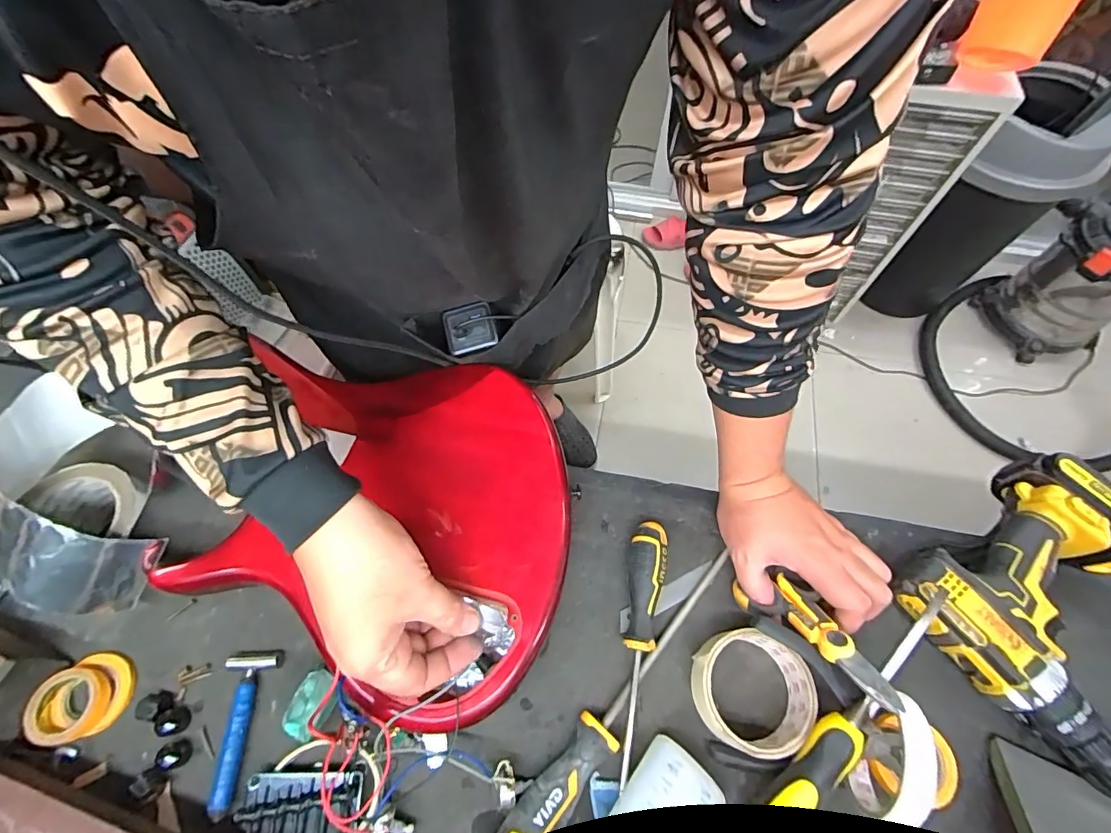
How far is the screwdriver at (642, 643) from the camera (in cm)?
40.5
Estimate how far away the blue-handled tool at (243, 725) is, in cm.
38.0
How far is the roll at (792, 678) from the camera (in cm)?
38.6
